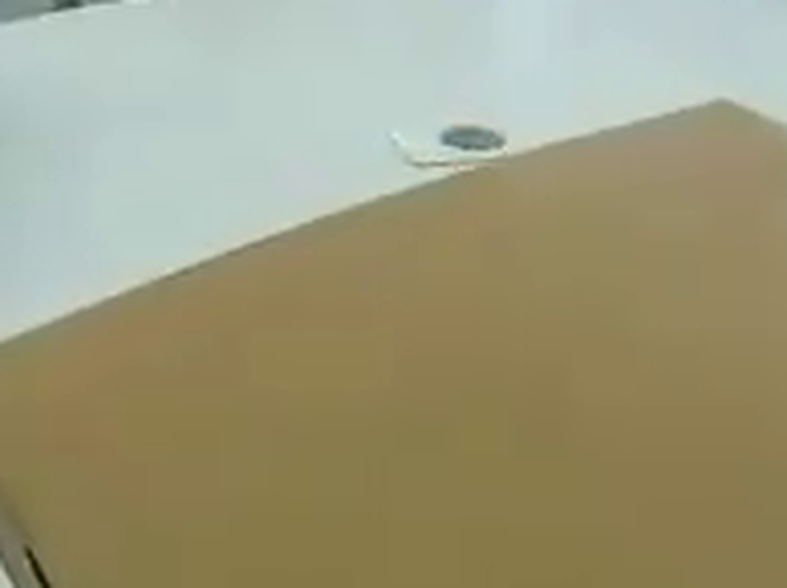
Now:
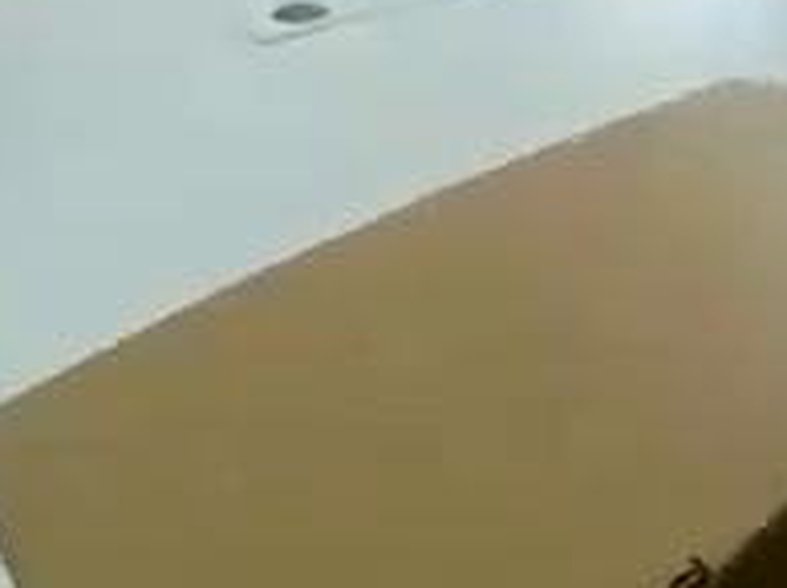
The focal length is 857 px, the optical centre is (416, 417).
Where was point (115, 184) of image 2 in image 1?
hidden
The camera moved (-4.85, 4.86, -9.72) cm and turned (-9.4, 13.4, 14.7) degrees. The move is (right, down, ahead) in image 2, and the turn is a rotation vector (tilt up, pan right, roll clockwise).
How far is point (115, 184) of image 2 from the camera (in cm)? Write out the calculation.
Match in image 1: hidden, so can't triangulate
Estimated depth ≈ 42.0 cm
